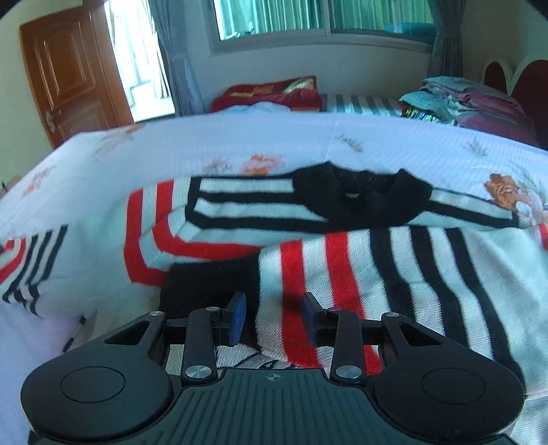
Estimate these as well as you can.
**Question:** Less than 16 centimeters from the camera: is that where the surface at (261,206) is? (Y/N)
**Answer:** N.

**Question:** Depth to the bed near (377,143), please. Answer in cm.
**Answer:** 33.8 centimeters.

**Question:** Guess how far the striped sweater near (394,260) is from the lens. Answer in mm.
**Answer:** 181 millimeters.

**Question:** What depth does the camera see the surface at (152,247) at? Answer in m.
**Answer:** 0.230 meters.

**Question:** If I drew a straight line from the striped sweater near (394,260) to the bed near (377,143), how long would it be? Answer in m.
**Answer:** 0.230 meters.

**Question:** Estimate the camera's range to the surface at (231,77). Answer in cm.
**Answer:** 158.5 centimeters.

